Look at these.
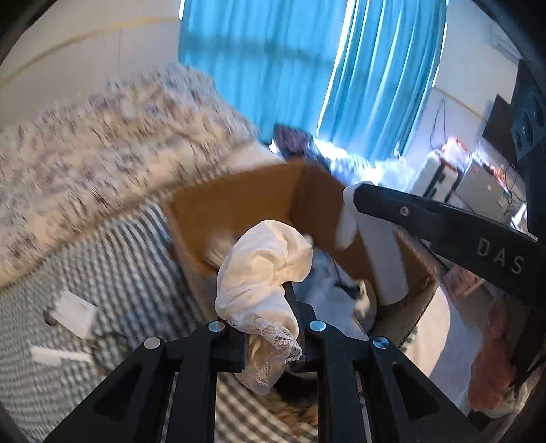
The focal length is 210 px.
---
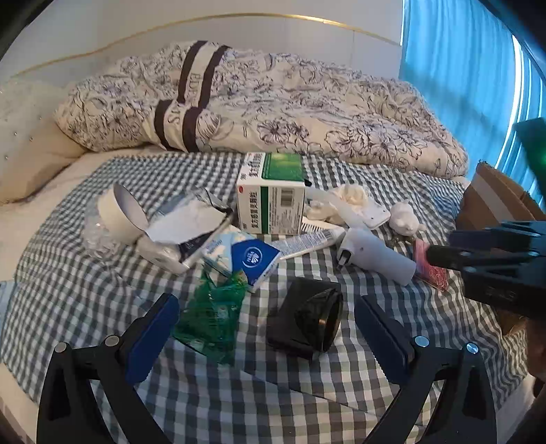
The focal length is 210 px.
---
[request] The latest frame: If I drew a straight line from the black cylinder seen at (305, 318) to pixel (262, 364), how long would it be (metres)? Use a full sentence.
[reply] The distance from the black cylinder seen at (305, 318) to pixel (262, 364) is 0.059 m.
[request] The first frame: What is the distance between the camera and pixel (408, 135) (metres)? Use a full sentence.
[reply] The distance between the lens and pixel (408, 135) is 1.340 m.
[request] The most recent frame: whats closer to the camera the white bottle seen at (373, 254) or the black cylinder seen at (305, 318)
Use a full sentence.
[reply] Comparing the white bottle seen at (373, 254) with the black cylinder seen at (305, 318), the nearer to the camera is the black cylinder.
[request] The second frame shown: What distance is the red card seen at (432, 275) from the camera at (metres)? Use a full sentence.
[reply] The red card seen at (432, 275) is at a depth of 0.222 m.
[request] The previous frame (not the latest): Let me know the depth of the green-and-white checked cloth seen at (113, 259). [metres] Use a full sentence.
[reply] The camera is separated from the green-and-white checked cloth seen at (113, 259) by 0.317 m.
